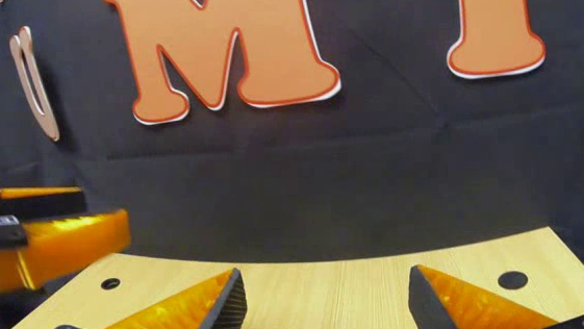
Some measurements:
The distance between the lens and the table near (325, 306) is 52.8 cm.
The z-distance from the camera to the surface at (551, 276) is 41.7 cm.
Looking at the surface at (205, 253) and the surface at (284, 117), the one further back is the surface at (205, 253).
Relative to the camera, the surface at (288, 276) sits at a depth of 63.6 cm.
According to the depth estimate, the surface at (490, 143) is 45.3 cm from the camera.
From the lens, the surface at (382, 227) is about 57.0 cm away.
